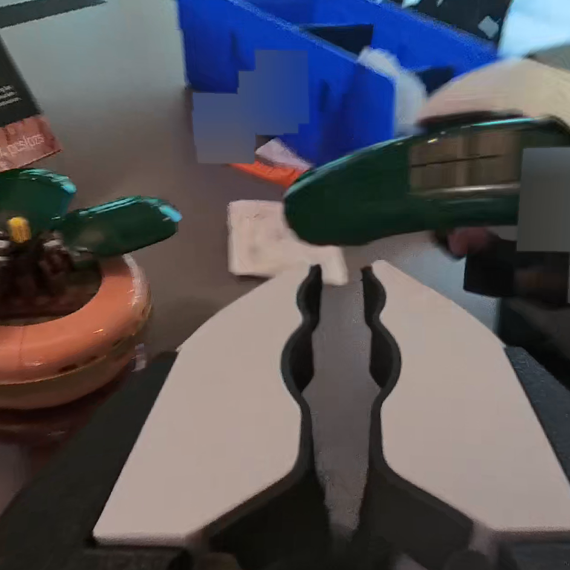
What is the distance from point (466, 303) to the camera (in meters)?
0.348

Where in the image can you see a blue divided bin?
(314,61)

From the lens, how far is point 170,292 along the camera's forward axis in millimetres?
308

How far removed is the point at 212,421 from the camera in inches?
3.20

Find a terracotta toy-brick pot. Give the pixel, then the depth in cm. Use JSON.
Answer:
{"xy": [32, 344], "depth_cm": 17.7}

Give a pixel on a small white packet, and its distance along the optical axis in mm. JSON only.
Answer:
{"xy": [264, 243], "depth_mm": 351}

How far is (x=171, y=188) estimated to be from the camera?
1.291 feet

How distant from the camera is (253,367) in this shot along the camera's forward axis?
0.092 meters

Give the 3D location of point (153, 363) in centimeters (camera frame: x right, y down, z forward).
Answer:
(-2.4, 1.5, 9.5)

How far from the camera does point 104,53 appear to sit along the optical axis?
1.888 ft

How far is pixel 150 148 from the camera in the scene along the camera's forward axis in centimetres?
43.6

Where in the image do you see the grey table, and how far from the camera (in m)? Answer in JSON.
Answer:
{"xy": [113, 48], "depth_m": 0.589}

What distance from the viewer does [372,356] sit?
105 mm
